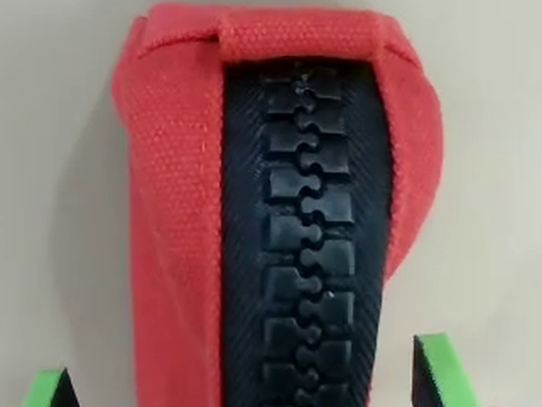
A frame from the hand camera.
**Question:** Depth ordering question: point [512, 43] in front of the black zipper at [303, 316] relative to the camera?
**Answer:** no

**Question:** What is the distance between the camera and the pouch at [277, 284] (cm)?
**Answer:** 10cm

**Question:** What depth does the camera see point [325, 401] at (cm)?
**Answer:** 10cm

**Question:** please estimate depth for point [76, 151]
Use cm.
**Answer:** 18cm

**Question:** So how far away from us is point [429, 56] in this picture (cm)?
**Answer:** 19cm

**Question:** Which is nearer to the camera, would you say: point [353, 162] or point [98, 397]?
**Answer:** point [353, 162]

